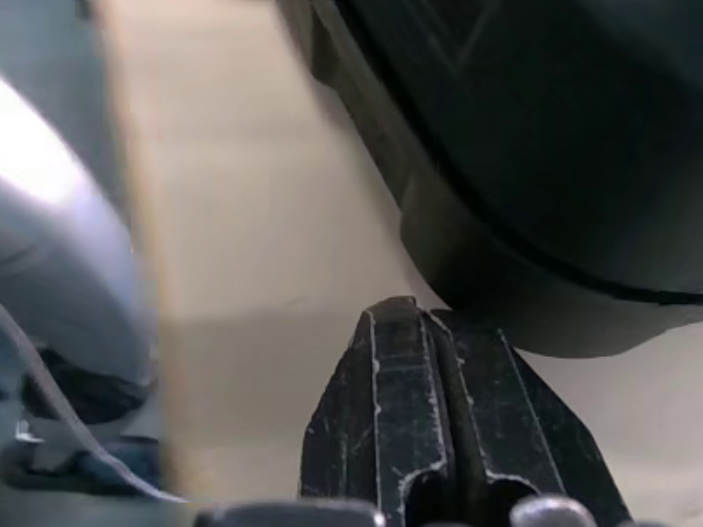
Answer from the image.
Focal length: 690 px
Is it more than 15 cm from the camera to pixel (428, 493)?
no

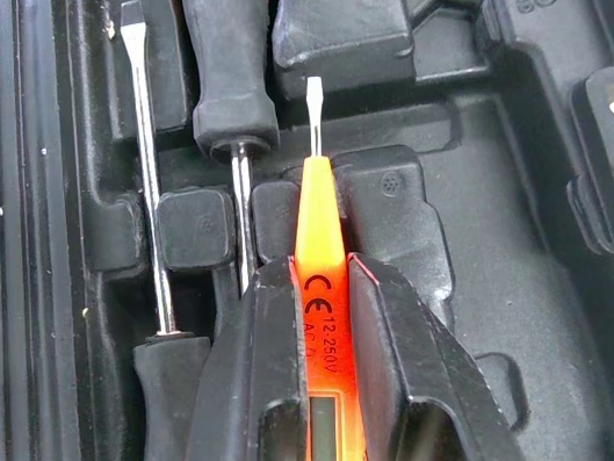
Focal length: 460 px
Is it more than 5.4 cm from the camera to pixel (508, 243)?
yes

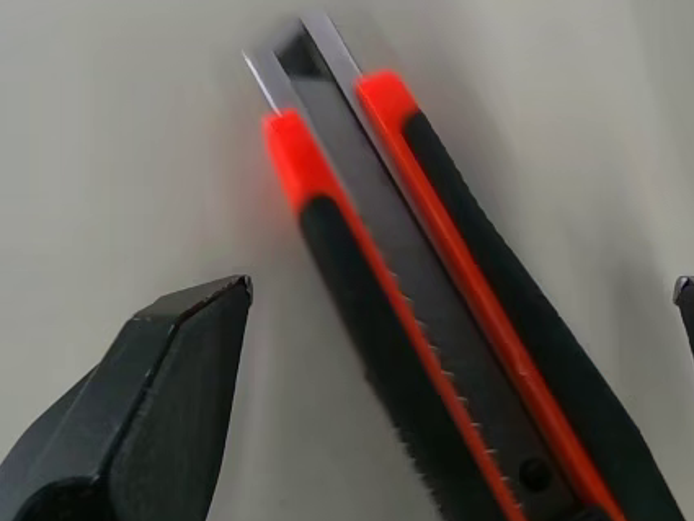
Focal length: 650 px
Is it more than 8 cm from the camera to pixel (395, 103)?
yes

